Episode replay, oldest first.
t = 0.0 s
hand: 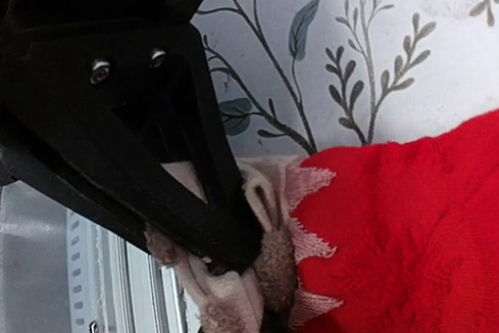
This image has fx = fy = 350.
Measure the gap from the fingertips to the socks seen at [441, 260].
5.9 cm
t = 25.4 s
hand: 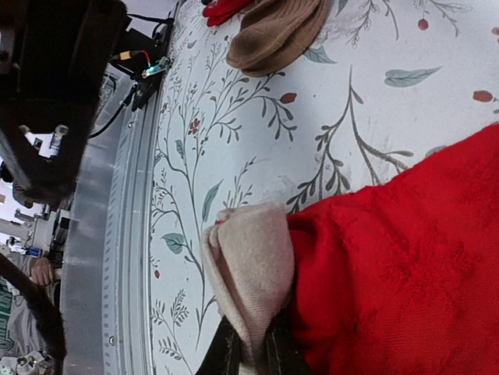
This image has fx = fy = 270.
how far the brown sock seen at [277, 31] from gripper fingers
15.3 cm
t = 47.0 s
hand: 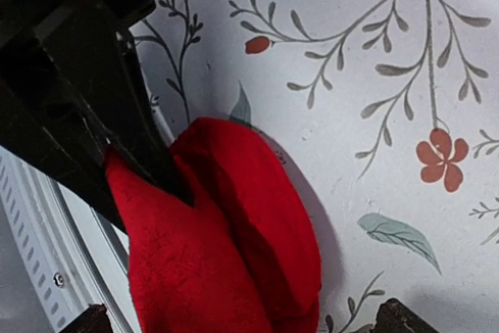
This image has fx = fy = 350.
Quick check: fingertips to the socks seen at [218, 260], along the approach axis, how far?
1.3 cm
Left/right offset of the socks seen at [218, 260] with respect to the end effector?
0.8 cm left
